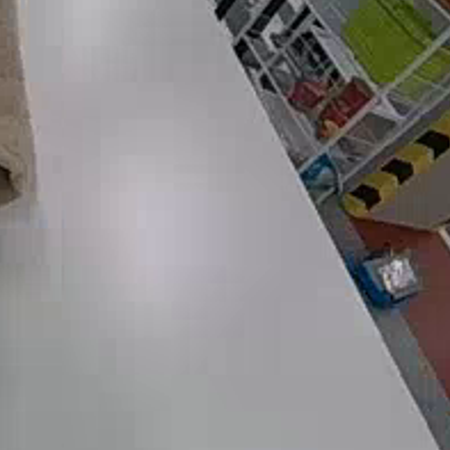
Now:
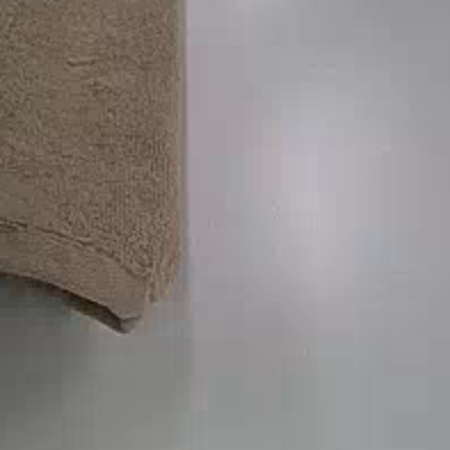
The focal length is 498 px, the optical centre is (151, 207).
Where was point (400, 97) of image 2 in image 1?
[168, 103]
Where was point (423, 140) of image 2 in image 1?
[182, 128]
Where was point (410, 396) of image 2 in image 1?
[169, 257]
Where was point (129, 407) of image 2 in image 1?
[8, 258]
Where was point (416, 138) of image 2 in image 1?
[177, 127]
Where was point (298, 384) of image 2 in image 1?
[104, 250]
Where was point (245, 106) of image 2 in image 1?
[66, 105]
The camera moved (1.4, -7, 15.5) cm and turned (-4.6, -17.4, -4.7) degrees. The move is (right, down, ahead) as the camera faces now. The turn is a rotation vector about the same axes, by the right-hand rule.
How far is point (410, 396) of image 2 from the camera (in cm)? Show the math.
In image 1: (169, 257)
Lens distortion: small
Corrected for the turn = (169, 257) rotated by (4.6, 17.4, 4.7) degrees = (324, 226)
Disparity in y = 226 - 396 = -170 px
Pixels from centre = 226 - 207 = 19 px
Depth = (focal length * move down - pixels from centre * move ahead) / disparity = (498 * (-7) - 19 * 15.5) / (-170) = (-3486 - 294.5) / (-170) = -3780.5 / (-170) = 22.2 cm
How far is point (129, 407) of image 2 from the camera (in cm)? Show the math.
In image 1: (8, 258)
Lens distortion: small
Corrected for the turn = (8, 258) rotated by (4.6, 17.4, 4.7) degrees = (161, 211)
Disparity in y = 211 - 407 = -196 px
Pixels from centre = 211 - 207 = 4 px
Depth = (focal length * move down - pixels from centre * move ahead) / disparity = (498 * (-7) - 4 * 15.5) / (-196) = (-3486 - 62) / (-196) = -3548 / (-196) = 18.1 cm
